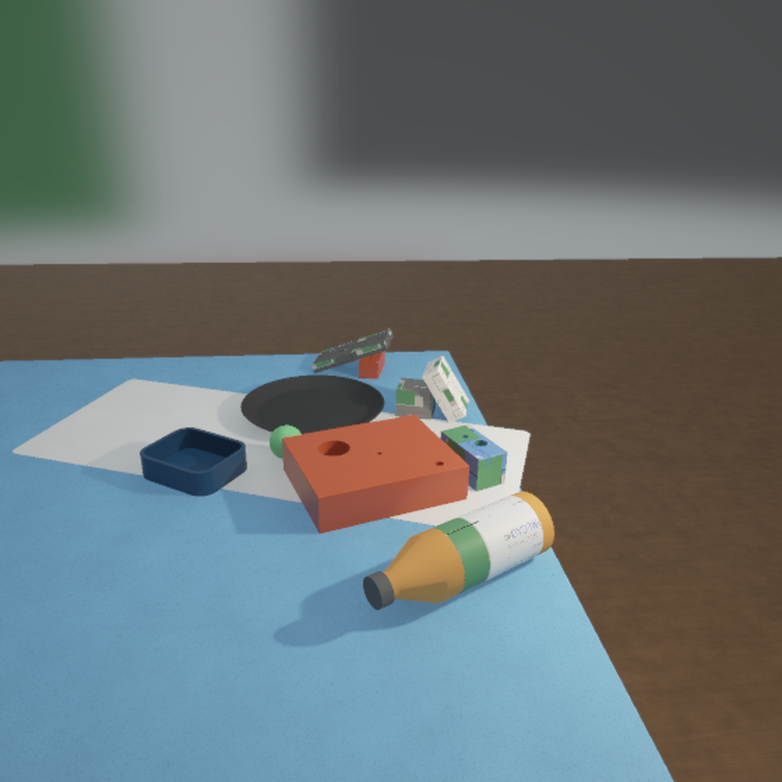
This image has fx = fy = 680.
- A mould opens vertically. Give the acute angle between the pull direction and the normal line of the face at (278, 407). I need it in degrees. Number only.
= 0
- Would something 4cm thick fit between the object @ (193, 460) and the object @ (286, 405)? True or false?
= True.
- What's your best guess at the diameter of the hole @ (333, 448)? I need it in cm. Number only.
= 4
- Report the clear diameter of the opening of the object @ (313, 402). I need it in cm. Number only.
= 20
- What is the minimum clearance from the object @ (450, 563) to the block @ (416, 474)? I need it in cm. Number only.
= 7
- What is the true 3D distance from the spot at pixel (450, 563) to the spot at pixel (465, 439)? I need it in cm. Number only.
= 25
